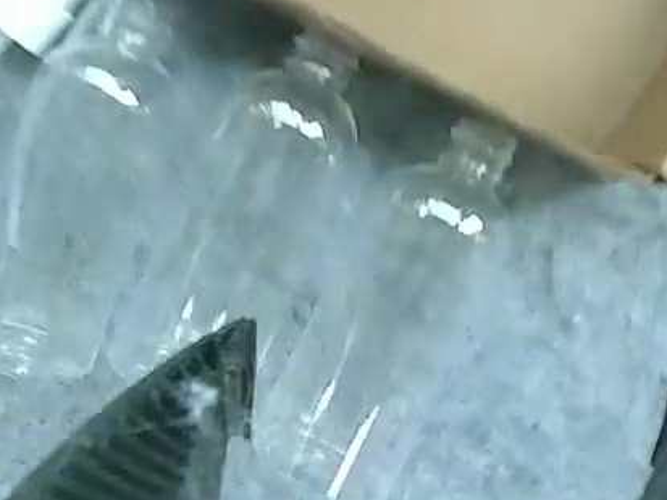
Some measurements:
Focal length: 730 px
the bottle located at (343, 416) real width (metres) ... 0.04
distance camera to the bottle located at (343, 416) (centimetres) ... 22
